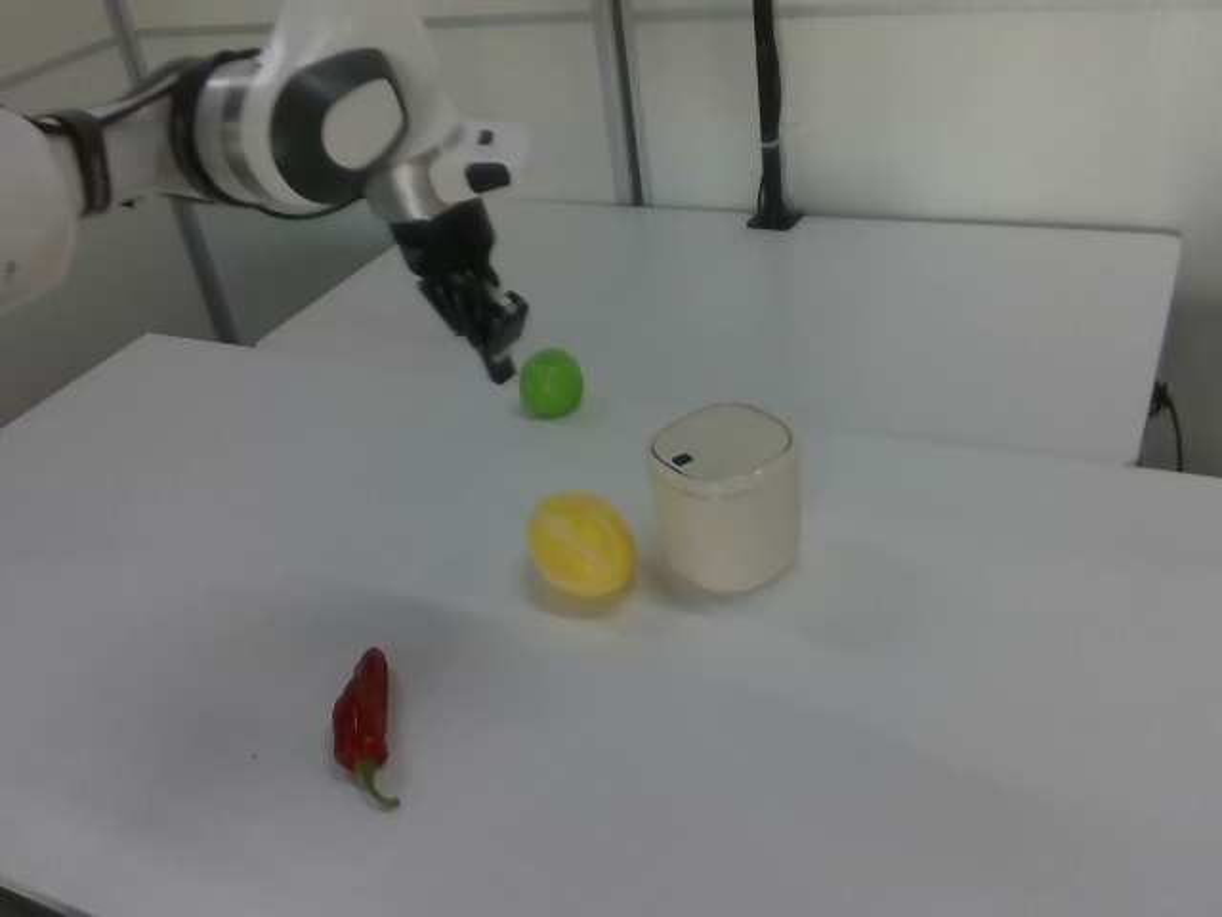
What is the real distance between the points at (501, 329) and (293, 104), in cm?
25.4
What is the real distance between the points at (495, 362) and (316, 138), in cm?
29.3
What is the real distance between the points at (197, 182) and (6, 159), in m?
0.222
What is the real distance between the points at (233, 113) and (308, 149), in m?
0.055
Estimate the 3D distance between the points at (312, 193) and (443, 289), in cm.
20.0
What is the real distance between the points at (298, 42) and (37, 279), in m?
0.245
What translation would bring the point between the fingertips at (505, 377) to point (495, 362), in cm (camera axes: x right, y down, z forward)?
-0.6, -1.1, -2.3
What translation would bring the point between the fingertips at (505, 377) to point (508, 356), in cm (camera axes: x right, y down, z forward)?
0.5, -1.6, -2.3
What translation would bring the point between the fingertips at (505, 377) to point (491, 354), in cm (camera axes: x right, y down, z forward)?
-0.9, -1.7, -2.8
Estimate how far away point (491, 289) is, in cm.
90.9
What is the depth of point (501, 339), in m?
0.927
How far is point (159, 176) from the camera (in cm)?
77.8
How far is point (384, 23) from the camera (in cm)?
77.0
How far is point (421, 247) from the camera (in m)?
0.876
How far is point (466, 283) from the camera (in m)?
0.910
